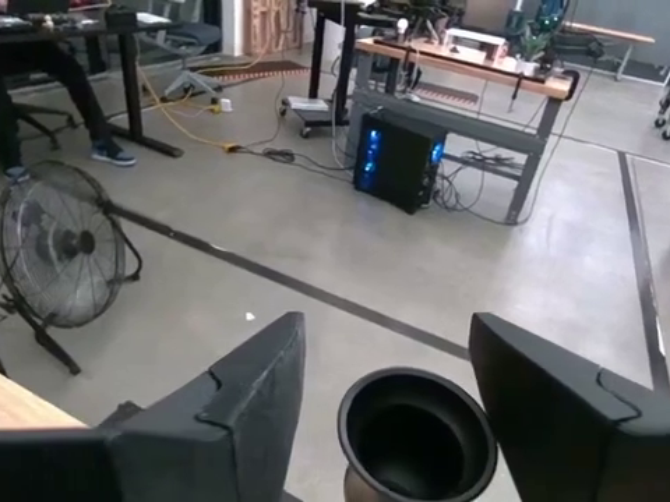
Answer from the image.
[request] In this picture, how far from the camera is the spot at column 619, row 339? Give it in feet. Roughly is fine.
[reply] 6 ft from the camera.
[request] In three-dimensional space, how far apart are the spot at column 619, row 339 and the spot at column 425, row 278? Give it in feet. Roughly is fine.
[reply] Close to 3 ft.
[request] How far is the spot at column 473, row 173 from me, looking through this camera? Give it in feet. Roughly is fine.
[reply] Around 10 ft.
[request] How far off is the spot at column 473, row 173 from the spot at column 295, row 69? Give it in feet. Roughly is fine.
[reply] My estimate is 9 ft.
[request] In terms of distance from the camera, does the spot at column 466, row 342 exceed the spot at column 427, row 173? Write 1 for yes and 0 for no.
[reply] 0
[request] Is the spot at column 635, row 148 less than 20 ft away from where the picture was taken? Write 1 for yes and 0 for no.
[reply] 1
[request] Range to the spot at column 425, row 278? Give it in feet. Roughly is fine.
[reply] It's roughly 7 ft from the lens.
